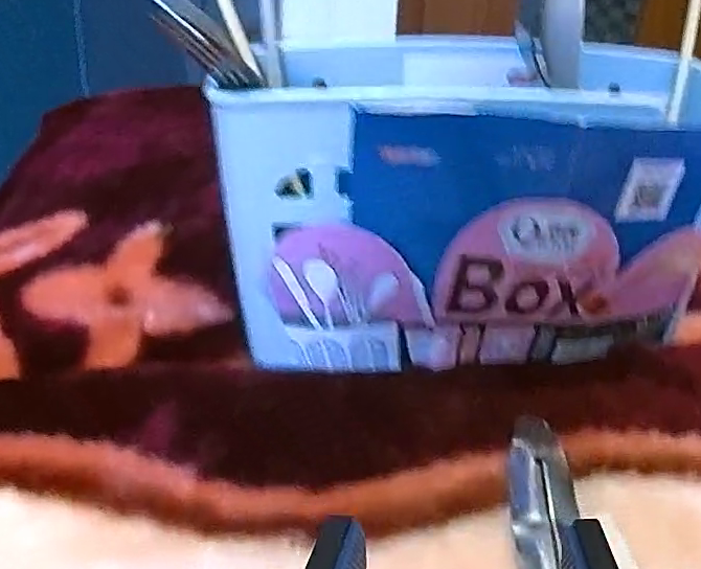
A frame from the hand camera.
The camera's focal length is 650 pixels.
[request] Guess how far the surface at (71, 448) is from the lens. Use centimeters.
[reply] 21.5 cm
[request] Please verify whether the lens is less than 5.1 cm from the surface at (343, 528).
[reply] No
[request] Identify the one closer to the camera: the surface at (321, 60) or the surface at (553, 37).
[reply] The surface at (553, 37)
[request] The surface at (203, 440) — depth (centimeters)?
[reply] 21.7 cm
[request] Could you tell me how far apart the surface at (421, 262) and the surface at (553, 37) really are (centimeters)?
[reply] 9.2 cm
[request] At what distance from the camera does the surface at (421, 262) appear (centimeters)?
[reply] 20.9 cm
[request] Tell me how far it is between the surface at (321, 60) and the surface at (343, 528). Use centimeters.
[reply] 18.3 cm
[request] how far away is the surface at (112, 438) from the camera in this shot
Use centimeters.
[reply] 21.8 cm
